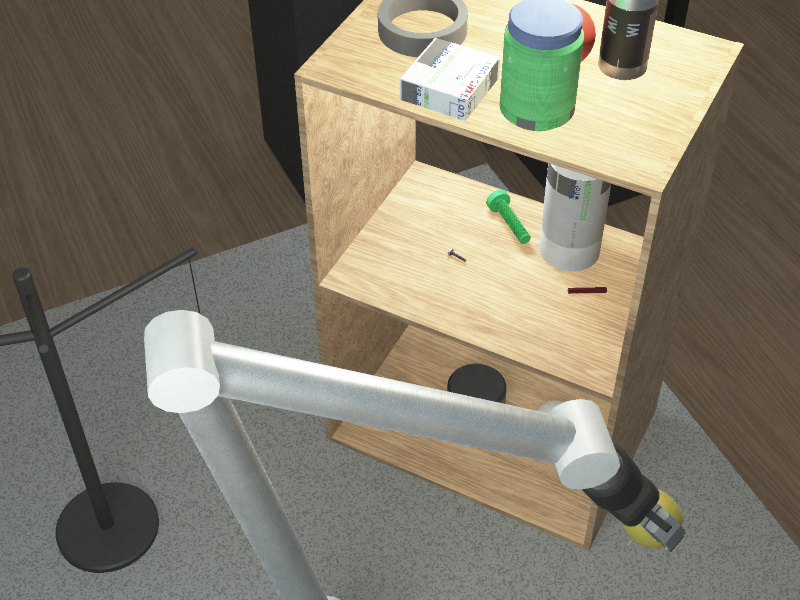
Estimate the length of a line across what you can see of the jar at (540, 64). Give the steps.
Physical size ≈ 7.3 cm
Opposite edges: (502, 62), (579, 67)
Size in the image = √((579 − 502)² + (67 − 62)²) = 77 px
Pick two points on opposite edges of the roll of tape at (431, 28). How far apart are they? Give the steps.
Physical size ≈ 9.3 cm
Opposite edges: (378, 28), (466, 28)
Size in the image = 466 − 378 = 88 px
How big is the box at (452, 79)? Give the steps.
Physical size ≈ 8.2 cm
Opposite edges: (411, 66), (488, 91)
Size in the image = √((488 − 411)² + (91 − 66)²) = 81 px
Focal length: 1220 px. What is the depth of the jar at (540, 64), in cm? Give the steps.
Distance = focal length × physical size / size in the image = 1220 × 7.3 / 77 = 115.7 cm
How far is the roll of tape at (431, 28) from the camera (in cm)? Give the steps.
Distance = focal length × physical size / size in the image = 1220 × 9.3 / 88 = 128.9 cm
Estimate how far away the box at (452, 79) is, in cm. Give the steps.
Distance = focal length × physical size / size in the image = 1220 × 8.2 / 81 = 123.5 cm
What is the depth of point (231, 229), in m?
2.988
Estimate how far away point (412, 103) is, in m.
1.231
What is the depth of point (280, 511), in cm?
117.7
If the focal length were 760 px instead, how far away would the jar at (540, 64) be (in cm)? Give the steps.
Distance = focal length × physical size / size in the image = 760 × 7.3 / 77 = 72.1 cm
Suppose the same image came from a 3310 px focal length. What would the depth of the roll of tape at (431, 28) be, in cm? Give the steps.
Distance = focal length × physical size / size in the image = 3310 × 9.3 / 88 = 349.8 cm
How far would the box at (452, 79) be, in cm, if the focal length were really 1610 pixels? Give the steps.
Distance = focal length × physical size / size in the image = 1610 × 8.2 / 81 = 163.0 cm
